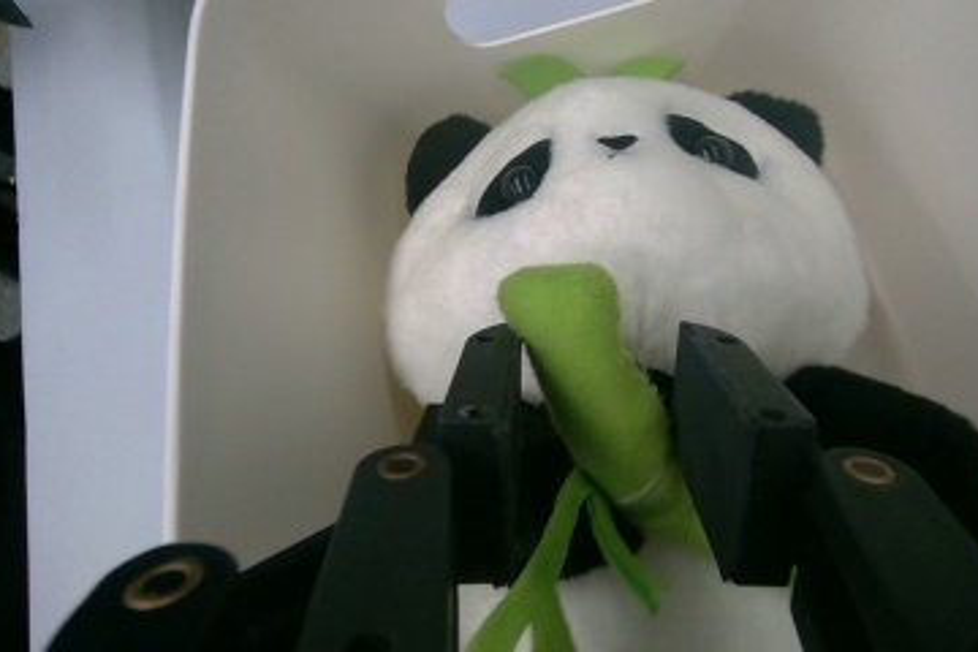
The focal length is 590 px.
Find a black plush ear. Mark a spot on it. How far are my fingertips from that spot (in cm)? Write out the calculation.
Where the fingertips would meet: at (587, 360), depth ≈ 11.2 cm
Black plush ear: at (449, 139), depth ≈ 19.4 cm
Forward = object depth − fingertip depth = 19.4 − 11.2 = 8.2 cm
Right of the fingertips ≈ -3.9 cm
Down from the fingertips ≈ -6.8 cm
Distance = √(forward² + right² + down²) = √(8.2² + (-3.9)² + (-6.8)²) = 11.3 cm
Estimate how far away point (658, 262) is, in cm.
12.1
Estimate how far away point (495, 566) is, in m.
0.078
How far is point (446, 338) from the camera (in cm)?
14.1
